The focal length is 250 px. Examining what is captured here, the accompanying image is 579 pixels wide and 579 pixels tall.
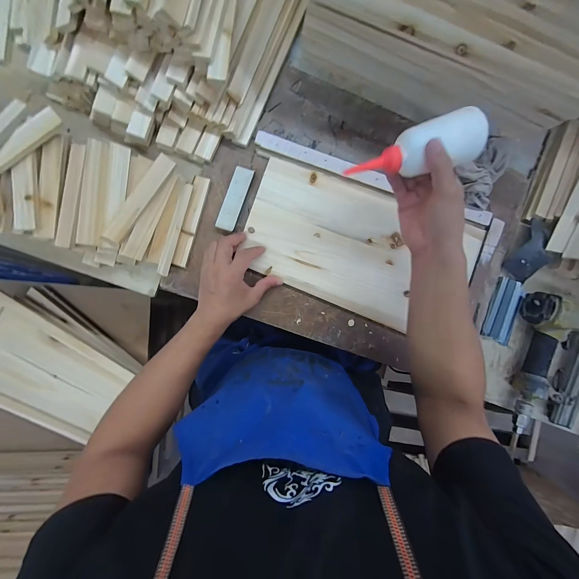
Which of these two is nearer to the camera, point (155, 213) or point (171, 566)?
point (171, 566)

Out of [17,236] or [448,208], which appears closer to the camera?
[448,208]

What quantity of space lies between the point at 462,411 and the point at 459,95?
49.8cm

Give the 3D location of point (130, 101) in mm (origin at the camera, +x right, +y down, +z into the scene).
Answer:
(-253, -298, 405)

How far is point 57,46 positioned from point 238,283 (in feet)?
1.499

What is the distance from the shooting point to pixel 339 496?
8.56 inches

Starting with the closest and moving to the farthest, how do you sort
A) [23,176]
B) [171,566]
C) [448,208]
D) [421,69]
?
1. [171,566]
2. [448,208]
3. [23,176]
4. [421,69]

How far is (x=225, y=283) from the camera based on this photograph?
39.2 cm

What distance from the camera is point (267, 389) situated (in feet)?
1.177

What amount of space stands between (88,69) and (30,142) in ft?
0.451

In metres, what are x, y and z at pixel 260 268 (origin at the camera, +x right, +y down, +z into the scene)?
(-0.051, -0.037, 0.445)

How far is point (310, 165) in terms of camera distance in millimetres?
453

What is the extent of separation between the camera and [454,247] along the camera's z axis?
0.318m

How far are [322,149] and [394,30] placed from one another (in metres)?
0.174

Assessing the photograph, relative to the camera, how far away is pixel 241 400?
35.0cm

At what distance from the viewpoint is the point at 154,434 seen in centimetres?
34.6

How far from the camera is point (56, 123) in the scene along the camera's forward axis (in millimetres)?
370

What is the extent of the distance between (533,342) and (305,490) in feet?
1.740

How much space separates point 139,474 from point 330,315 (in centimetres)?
35.4

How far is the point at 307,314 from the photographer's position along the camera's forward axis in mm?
469

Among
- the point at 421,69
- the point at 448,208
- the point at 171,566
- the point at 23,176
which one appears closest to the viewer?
the point at 171,566

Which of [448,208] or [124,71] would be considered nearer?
[448,208]

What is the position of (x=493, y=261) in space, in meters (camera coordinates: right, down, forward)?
(0.393, -0.054, 0.491)
